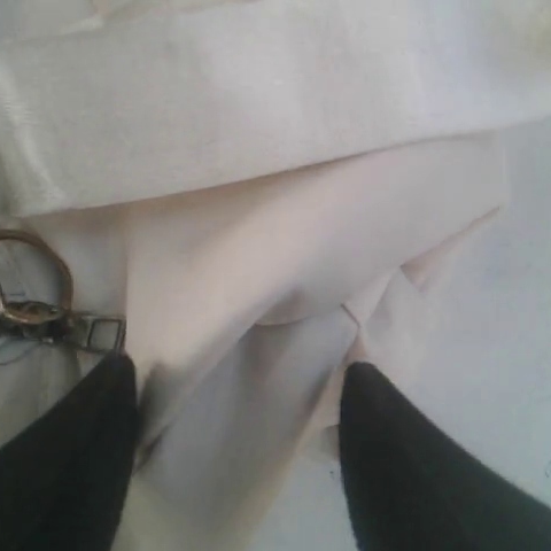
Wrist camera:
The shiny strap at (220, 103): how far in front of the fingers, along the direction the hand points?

~17 millimetres

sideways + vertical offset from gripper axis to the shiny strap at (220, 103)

left: 3 millimetres / up: 60 millimetres

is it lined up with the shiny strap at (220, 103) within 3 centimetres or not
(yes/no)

no

